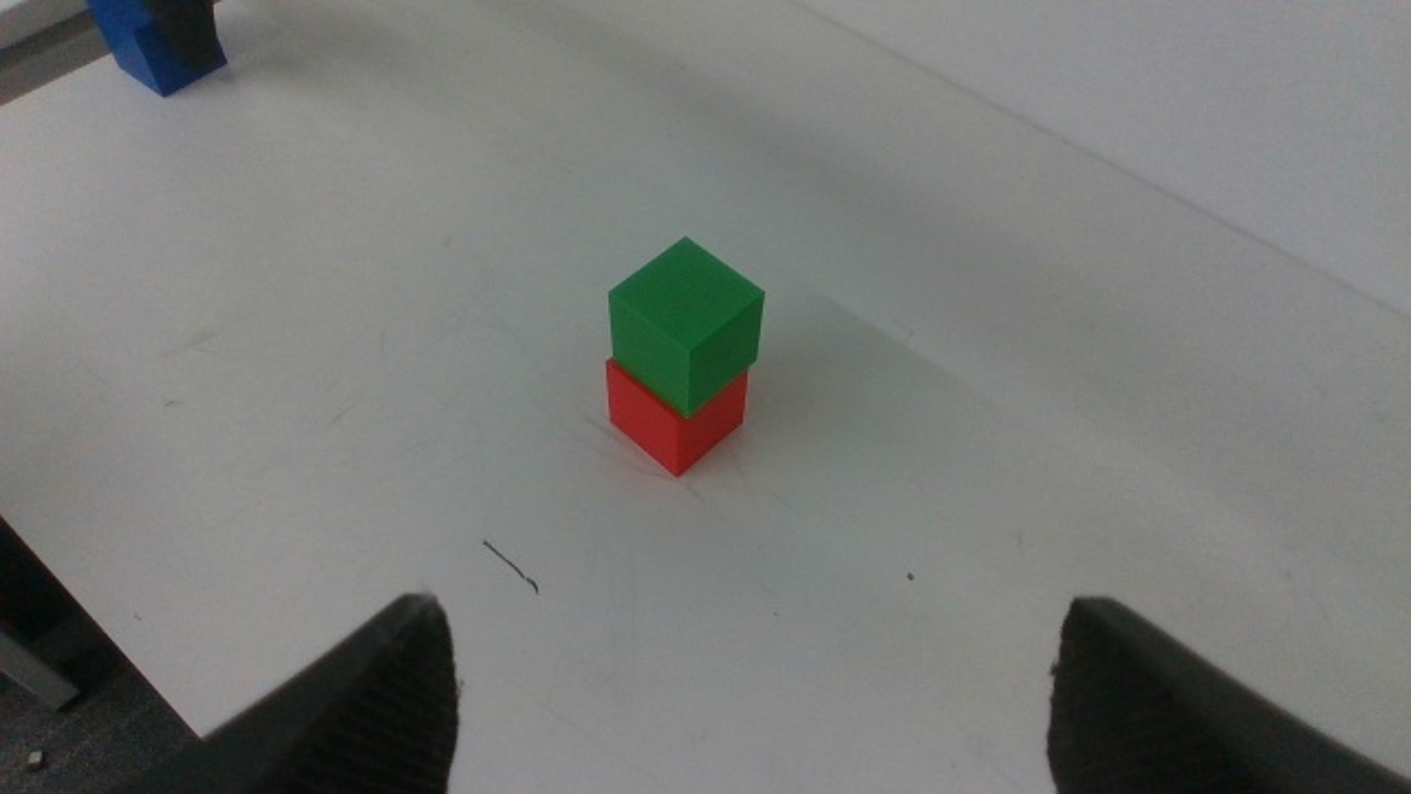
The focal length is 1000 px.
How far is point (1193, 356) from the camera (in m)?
0.566
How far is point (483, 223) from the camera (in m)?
0.598
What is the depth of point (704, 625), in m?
0.462
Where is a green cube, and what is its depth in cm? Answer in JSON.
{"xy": [684, 307], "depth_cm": 43.5}
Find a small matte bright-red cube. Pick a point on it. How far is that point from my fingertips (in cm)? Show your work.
Where the fingertips would meet: at (761, 660), depth ≈ 11.9 cm
Small matte bright-red cube: at (673, 437), depth ≈ 48.4 cm
Forward = object depth - fingertip depth = 48.4 - 11.9 = 36.5 cm
Right of the fingertips ≈ -2.2 cm
Down from the fingertips ≈ -1.1 cm
Distance = sqrt(forward^2 + right^2 + down^2) = sqrt(36.5^2 + (-2.2)^2 + (-1.1)^2) = 36.6 cm
